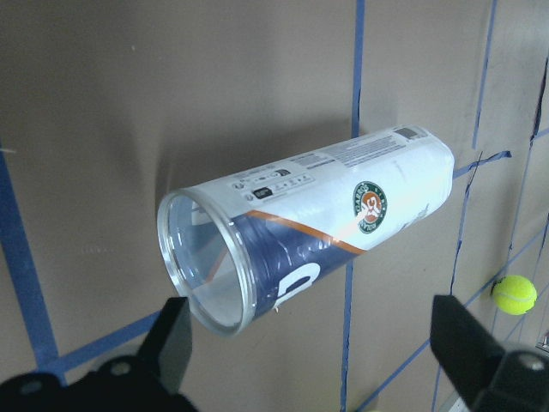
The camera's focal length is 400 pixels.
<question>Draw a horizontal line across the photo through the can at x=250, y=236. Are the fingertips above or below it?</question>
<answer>below</answer>
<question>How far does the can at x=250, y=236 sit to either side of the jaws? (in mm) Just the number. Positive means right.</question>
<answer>-25</answer>
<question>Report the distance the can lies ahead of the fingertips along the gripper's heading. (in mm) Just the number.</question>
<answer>21</answer>
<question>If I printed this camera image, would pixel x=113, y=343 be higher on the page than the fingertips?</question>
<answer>no</answer>
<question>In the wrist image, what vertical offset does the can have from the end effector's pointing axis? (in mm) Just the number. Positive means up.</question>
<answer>+21</answer>
